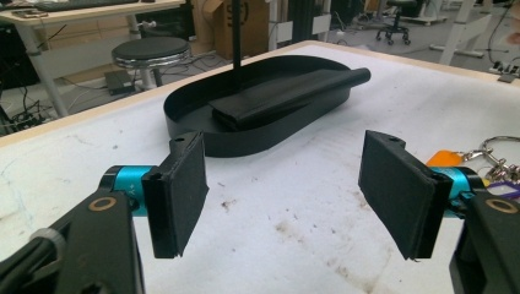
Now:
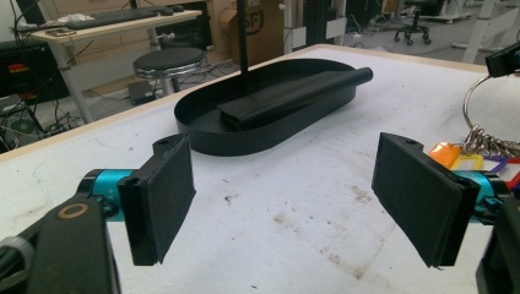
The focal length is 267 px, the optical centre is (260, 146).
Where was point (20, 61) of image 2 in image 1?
out of view
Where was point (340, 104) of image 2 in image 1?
[336, 104]
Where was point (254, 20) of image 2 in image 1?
[239, 12]
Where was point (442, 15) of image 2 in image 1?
[420, 17]
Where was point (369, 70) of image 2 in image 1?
[367, 71]
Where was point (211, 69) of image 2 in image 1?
[193, 60]
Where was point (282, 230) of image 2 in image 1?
[286, 240]
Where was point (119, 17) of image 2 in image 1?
[96, 1]
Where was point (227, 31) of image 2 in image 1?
[210, 21]
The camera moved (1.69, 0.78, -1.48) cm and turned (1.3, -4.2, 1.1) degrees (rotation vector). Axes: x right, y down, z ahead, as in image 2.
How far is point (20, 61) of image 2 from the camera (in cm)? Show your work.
Same point in image 1: out of view, so can't triangulate
Depth by eye ≈ 200.3 cm
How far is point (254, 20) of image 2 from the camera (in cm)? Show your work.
Same point in image 1: (239, 12)
Lens distortion: small
With the camera's turn undone = (239, 12) rotated by (-1.3, 4.2, -1.1) degrees = (256, 20)
Shift in x = 256 - 254 = 2 px, too small to triangulate
Depth by eye ≈ 241.6 cm
